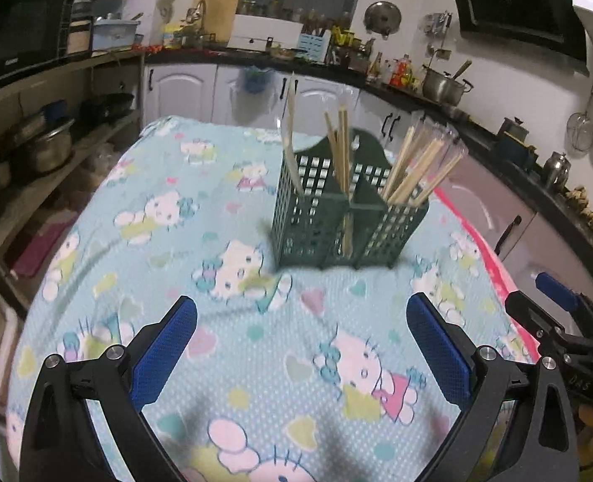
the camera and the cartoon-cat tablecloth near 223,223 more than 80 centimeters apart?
Nope

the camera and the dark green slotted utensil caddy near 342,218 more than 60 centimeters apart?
Nope

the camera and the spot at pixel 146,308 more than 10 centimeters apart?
Yep

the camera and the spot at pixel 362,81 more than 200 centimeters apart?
Nope

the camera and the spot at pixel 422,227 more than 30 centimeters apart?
Yep

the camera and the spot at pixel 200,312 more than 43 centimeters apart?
Nope

